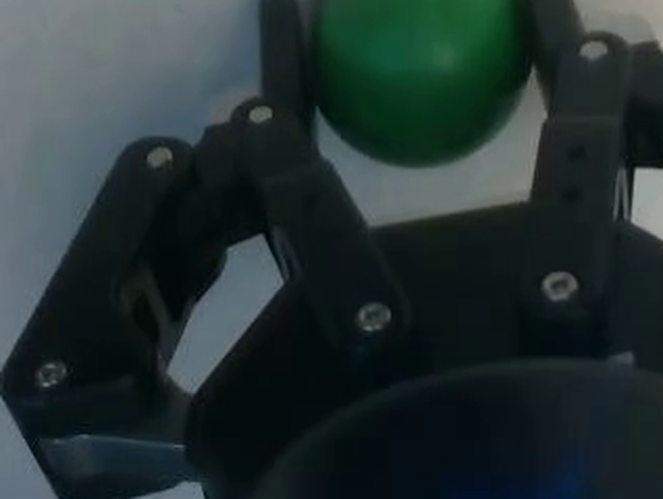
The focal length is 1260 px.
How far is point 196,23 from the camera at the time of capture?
26.1 centimetres

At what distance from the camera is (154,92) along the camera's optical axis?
0.272m

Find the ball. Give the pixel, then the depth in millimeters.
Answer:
(418, 53), 232 millimeters

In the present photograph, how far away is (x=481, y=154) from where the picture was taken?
0.971ft

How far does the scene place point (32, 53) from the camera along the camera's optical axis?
0.857 feet

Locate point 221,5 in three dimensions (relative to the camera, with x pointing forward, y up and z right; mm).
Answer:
(259, 51, -23)

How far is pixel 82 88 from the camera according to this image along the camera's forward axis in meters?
0.269

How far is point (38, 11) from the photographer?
255mm

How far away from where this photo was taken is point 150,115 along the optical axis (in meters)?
0.276

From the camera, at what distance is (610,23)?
10.15 inches
